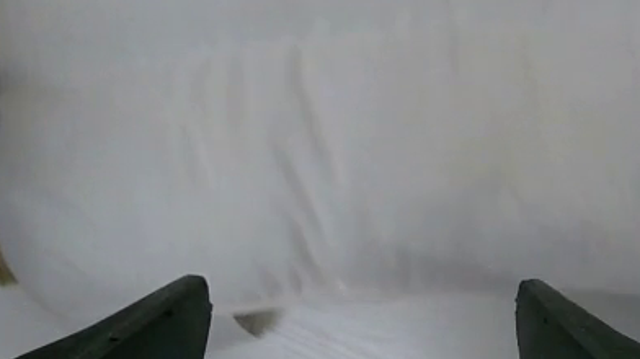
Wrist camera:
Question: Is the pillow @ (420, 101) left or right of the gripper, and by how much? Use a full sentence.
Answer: The left/right gap between the gripper fingers and the pillow @ (420, 101) measures 1.7 cm to the right.

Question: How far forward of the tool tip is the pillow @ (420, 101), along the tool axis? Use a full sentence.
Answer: Along the tool axis, the pillow @ (420, 101) sits beyond the tool tip by 11.5 cm.

